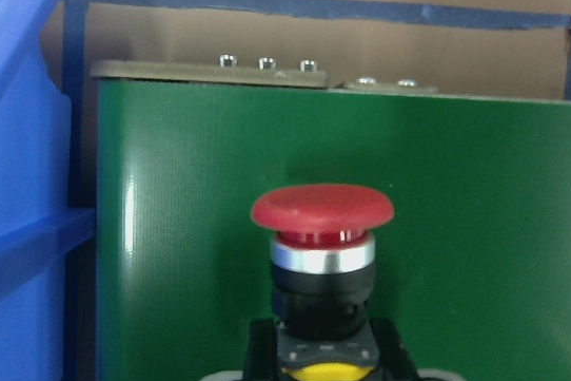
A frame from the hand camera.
Operator: Whats the length of the red button
Robot: Roughly 4.1cm.
Operator: What's the depth to the red button?
Robot: Around 13.4cm.
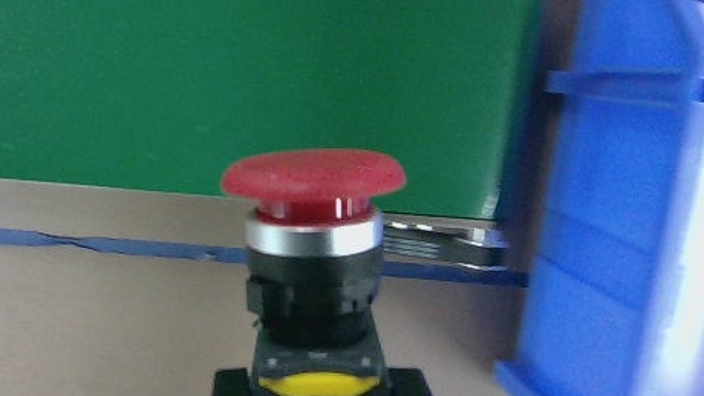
Operator: What's the depth to the red button?
Robot: Around 15.4cm.
